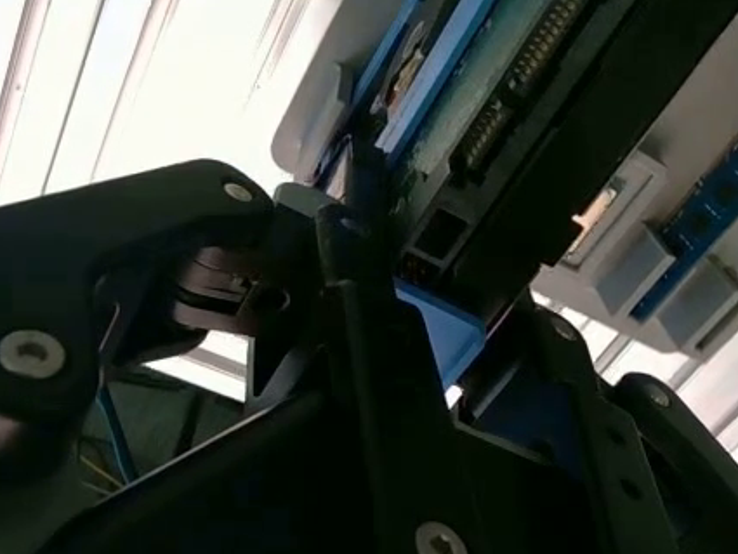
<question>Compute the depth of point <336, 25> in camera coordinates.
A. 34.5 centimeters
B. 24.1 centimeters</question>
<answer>B</answer>
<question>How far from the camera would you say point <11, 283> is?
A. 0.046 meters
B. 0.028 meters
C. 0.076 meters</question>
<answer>C</answer>
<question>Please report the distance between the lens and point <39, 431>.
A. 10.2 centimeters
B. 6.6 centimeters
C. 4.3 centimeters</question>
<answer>B</answer>
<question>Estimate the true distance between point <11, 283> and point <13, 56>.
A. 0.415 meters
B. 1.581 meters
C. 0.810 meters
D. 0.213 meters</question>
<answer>D</answer>
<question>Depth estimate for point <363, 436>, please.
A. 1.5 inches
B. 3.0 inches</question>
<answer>B</answer>
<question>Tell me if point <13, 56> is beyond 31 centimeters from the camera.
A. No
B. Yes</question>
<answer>A</answer>
